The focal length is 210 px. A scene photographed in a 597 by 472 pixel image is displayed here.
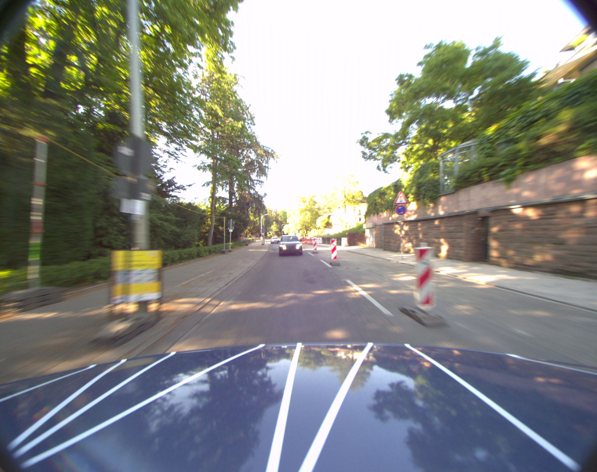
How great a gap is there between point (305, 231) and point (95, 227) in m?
56.9

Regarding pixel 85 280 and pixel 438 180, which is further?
pixel 438 180

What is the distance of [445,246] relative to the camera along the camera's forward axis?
11.0 meters

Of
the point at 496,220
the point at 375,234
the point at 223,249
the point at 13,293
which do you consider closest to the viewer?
the point at 13,293

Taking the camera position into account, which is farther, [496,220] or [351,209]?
[351,209]

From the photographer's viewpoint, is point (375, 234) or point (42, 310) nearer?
point (42, 310)

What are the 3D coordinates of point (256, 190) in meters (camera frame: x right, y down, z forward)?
(-6.62, -7.36, 32.44)

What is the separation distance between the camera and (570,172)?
6481 mm

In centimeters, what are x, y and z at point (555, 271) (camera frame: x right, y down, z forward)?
(779, 100, 639)

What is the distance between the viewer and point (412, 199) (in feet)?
48.0

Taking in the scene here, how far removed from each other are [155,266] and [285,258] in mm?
11927

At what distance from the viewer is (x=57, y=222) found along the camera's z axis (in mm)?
5718

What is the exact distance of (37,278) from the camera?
464cm

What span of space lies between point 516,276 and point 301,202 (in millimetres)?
62182

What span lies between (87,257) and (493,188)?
53.8 feet

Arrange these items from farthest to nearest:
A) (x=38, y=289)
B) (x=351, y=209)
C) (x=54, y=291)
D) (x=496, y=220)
(x=351, y=209)
(x=496, y=220)
(x=54, y=291)
(x=38, y=289)

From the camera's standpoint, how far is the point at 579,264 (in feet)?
19.2

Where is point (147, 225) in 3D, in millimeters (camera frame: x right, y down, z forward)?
(-6582, -537, 9069)

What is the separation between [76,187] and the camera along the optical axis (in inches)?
235

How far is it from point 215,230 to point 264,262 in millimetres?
11673

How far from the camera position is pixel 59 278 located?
16.8 ft

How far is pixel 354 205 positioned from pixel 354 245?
38.3 metres

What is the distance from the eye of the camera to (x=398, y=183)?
673 inches
